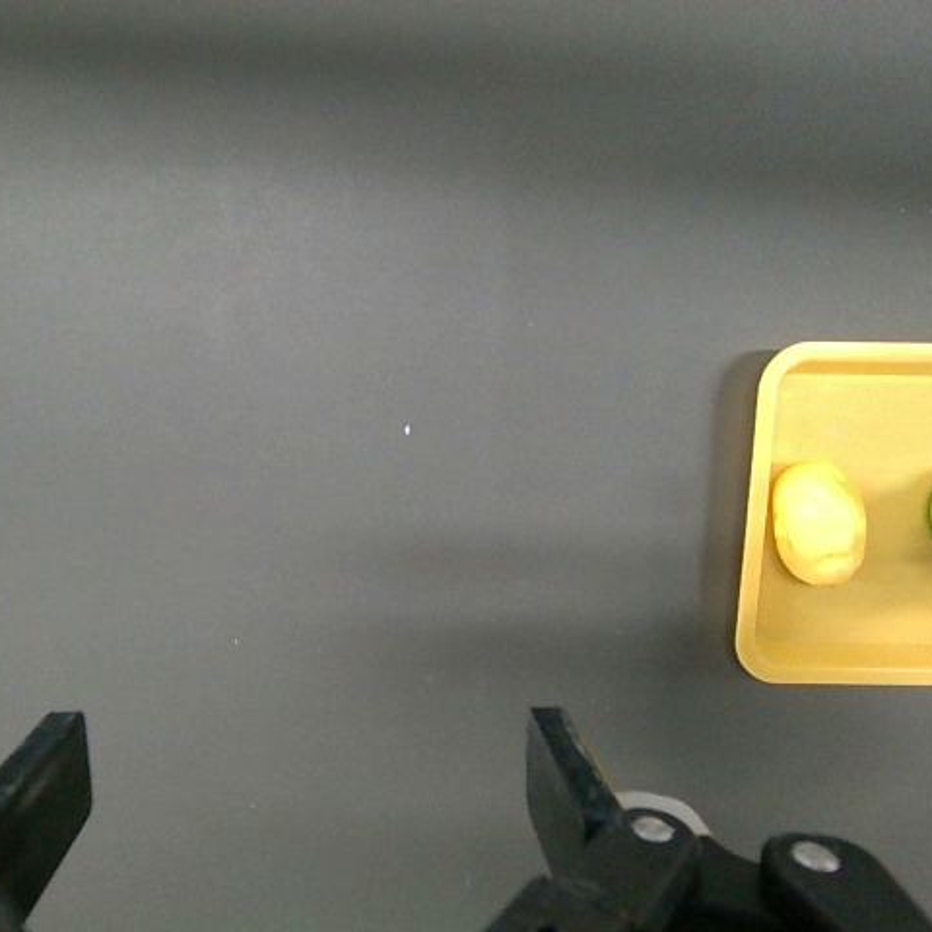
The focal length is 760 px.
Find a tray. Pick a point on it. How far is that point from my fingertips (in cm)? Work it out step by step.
Where the fingertips would meet: at (310, 758), depth ≈ 16.4 cm
Tray: at (816, 651), depth ≈ 60.0 cm
Forward = object depth − fingertip depth = 60.0 − 16.4 = 43.6 cm
Right of the fingertips ≈ 37.9 cm
Down from the fingertips ≈ 8.0 cm
Total distance = √(forward² + right² + down²) = √(43.6² + 37.9² + 8.0²) = 58.3 cm
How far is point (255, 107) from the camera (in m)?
0.549
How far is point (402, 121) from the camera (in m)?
0.550
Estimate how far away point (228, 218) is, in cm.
56.1
